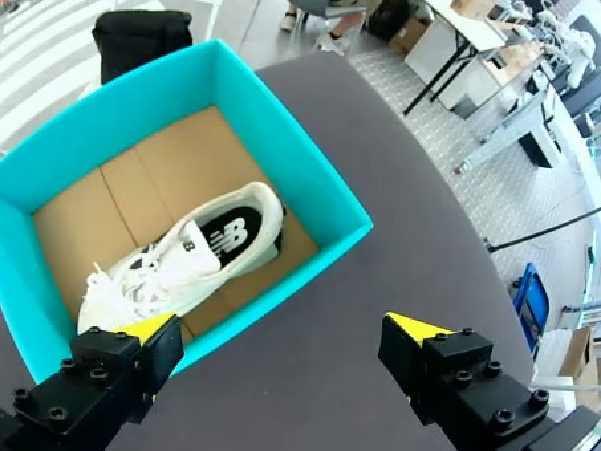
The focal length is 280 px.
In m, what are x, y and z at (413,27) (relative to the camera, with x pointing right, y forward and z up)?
(0.888, 1.602, 1.485)

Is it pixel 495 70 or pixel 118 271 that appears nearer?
pixel 118 271

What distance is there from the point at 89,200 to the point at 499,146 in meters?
1.794

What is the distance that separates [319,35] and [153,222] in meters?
1.915

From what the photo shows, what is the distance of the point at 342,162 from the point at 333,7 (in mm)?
1164

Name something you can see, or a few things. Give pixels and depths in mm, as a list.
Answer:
- white sneaker (186,257): 244 mm

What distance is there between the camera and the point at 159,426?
271 mm

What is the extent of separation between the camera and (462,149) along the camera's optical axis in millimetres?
1717

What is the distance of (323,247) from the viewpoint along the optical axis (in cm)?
38.0

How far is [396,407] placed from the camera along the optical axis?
364 millimetres

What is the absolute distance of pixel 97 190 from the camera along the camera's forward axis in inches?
12.66

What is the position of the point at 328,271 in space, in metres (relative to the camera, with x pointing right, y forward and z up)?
(0.040, 0.393, -0.065)

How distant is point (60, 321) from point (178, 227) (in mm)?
214

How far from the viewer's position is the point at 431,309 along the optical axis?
0.425m

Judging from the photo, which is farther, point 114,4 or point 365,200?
point 114,4

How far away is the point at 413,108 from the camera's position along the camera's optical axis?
1.686 metres

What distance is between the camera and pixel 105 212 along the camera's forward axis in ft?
1.048

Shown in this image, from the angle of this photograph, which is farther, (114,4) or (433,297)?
(114,4)
